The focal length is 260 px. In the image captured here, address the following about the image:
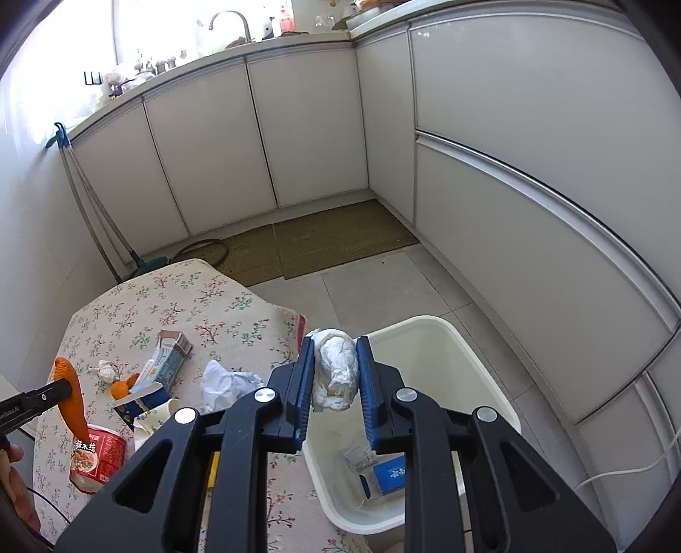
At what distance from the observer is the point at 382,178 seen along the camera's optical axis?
0.94 metres

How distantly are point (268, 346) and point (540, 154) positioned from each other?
1.652 ft

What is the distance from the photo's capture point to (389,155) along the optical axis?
2.660ft

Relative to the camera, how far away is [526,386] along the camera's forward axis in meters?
0.46

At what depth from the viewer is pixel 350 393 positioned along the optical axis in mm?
99

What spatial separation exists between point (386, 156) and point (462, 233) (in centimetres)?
43.5

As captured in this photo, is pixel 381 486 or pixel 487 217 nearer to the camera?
pixel 381 486

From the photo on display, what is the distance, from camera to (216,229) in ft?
3.41

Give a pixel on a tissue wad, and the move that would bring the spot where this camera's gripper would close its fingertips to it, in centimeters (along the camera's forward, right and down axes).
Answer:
[334, 374], offset (-2.7, -0.1, 0.2)

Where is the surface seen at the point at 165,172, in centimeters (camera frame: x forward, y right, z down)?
(79.2, -65.4, -41.8)

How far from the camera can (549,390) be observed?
0.37m

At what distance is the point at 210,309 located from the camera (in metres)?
0.41

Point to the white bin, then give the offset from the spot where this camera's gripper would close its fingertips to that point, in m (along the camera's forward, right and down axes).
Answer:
(468, 362), offset (0.150, 0.161, 0.062)

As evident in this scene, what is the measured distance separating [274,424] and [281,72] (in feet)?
3.35

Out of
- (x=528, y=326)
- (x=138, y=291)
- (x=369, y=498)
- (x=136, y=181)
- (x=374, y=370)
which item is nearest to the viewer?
(x=374, y=370)

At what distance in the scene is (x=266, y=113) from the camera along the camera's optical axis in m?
0.79

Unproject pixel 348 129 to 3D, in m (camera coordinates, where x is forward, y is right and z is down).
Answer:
(0.909, 0.052, -0.598)

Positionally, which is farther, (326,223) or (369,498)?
(326,223)

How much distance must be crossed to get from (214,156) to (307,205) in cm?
44.9
